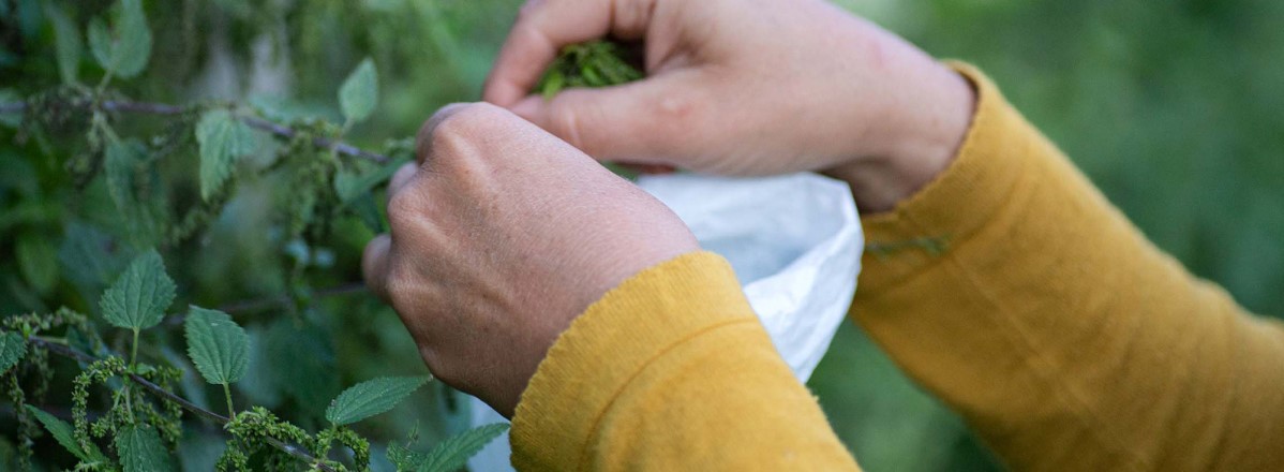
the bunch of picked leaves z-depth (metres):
0.496
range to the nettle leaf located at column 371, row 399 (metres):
0.380
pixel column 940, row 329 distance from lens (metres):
0.576
